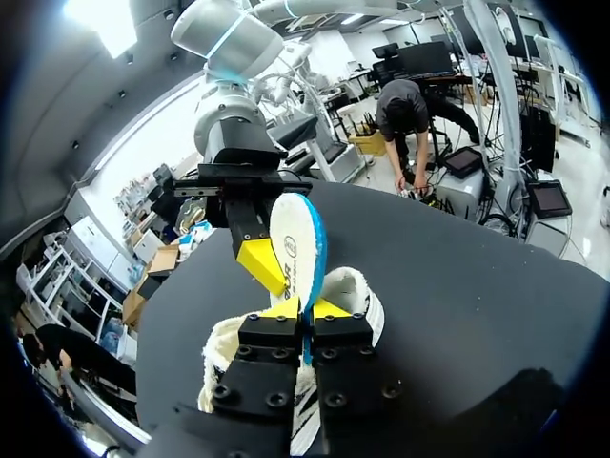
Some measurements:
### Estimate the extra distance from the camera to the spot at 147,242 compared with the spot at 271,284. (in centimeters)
roughly 265.4 cm

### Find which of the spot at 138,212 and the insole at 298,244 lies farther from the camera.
the spot at 138,212

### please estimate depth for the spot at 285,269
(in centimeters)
roughly 12.2 cm

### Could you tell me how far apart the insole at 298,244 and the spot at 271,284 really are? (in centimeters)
roughly 4.4 cm

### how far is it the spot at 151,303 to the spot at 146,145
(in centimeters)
roughly 440.7 cm

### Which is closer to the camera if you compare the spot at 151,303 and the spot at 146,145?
the spot at 151,303

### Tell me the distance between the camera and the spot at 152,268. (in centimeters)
roughly 101.9 cm

